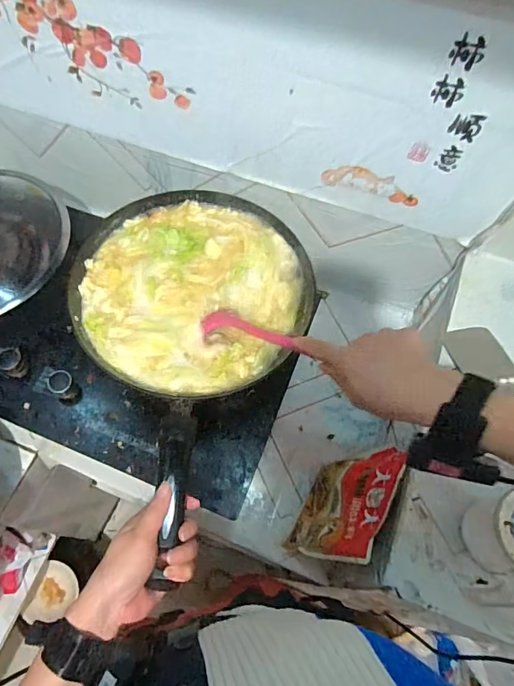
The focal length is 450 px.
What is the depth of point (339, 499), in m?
0.62
